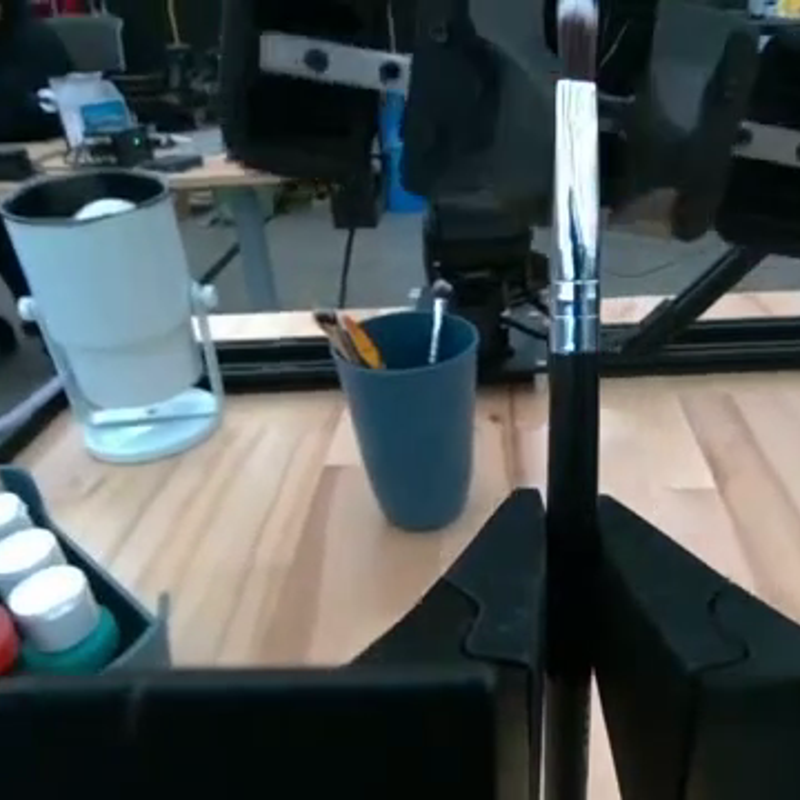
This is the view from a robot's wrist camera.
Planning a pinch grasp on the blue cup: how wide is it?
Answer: 3 inches
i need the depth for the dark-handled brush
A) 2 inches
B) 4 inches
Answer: B
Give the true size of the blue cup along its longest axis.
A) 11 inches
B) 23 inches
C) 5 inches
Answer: C
